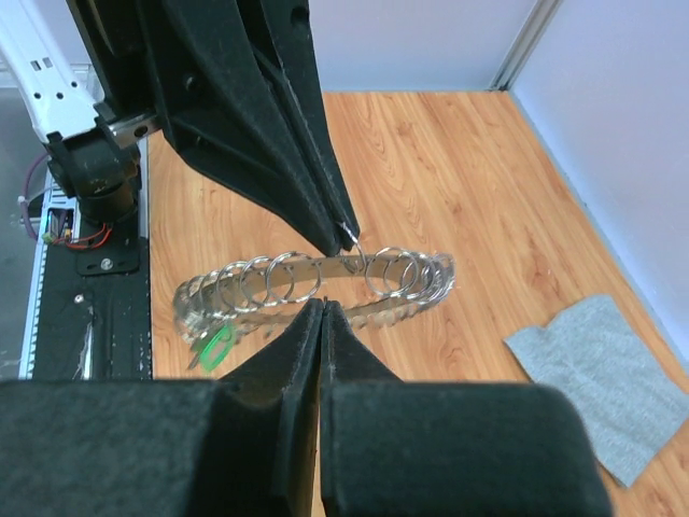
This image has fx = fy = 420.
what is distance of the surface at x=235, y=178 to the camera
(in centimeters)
17.2cm from the camera.

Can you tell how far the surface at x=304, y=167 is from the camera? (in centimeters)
Roughly 14.6cm.

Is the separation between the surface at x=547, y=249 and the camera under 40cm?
no

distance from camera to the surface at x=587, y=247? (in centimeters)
Looks like 69.0cm.

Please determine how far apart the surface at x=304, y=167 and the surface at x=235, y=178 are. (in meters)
About 0.040m.

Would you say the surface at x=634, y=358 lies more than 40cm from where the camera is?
yes

